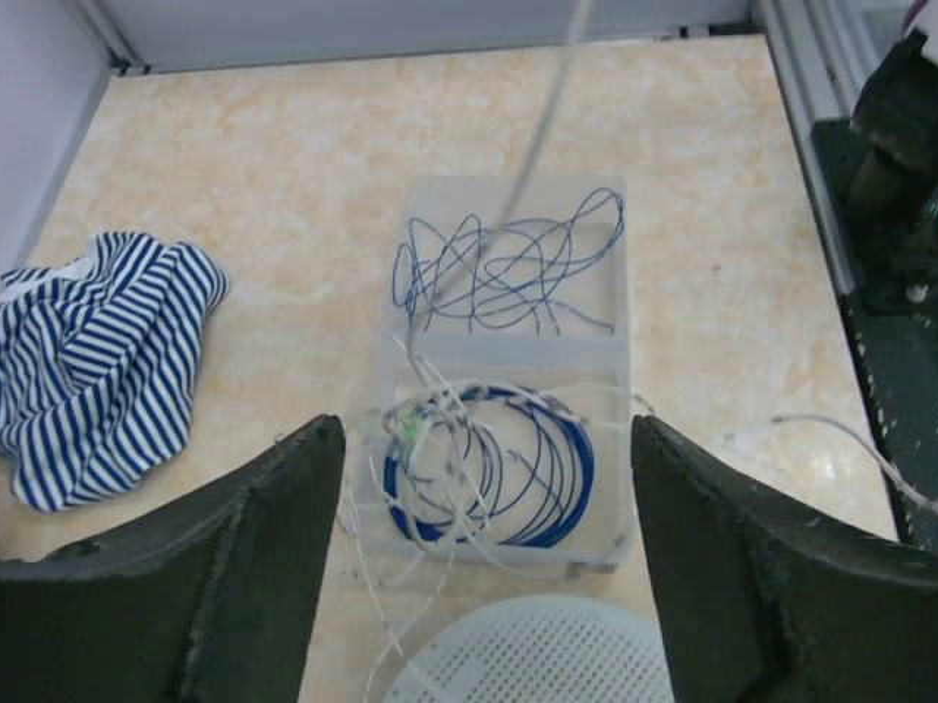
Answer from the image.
Question: how far to the striped cloth seen at (66, 362) from the fingertips
Give it in cm. Reply in plain English.
Answer: About 45.0 cm straight-line.

Question: Identify whether the pale perforated spool seen at (541, 648) is left or right of the gripper in the image. Reply in plain English.
Answer: Right!

Question: Distance of the pale perforated spool seen at (541, 648) from the lens? Give it in cm. Reply in plain English.
Answer: Roughly 33.1 cm.

